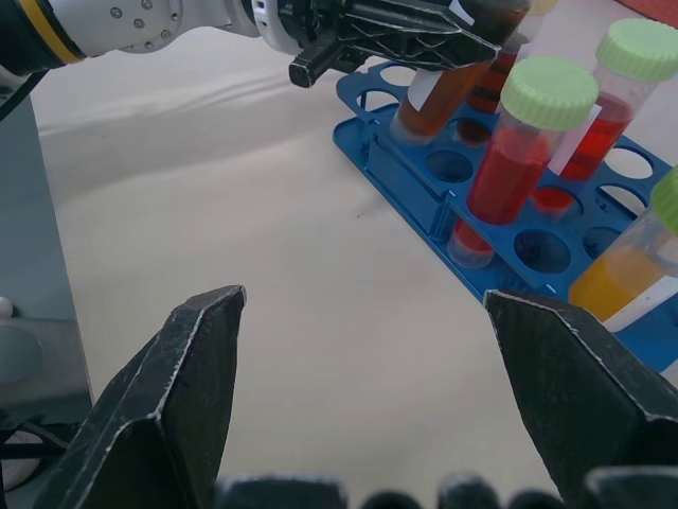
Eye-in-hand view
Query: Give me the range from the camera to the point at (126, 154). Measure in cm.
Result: Close to 29.5 cm.
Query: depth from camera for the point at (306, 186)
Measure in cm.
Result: That's 28.7 cm.
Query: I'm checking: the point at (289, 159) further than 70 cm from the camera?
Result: no
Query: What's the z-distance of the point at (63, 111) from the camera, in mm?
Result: Roughly 317 mm from the viewpoint.
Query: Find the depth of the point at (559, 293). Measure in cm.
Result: It's 19.7 cm away.
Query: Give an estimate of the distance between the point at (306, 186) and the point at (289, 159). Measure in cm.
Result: Best guess: 2.8 cm.
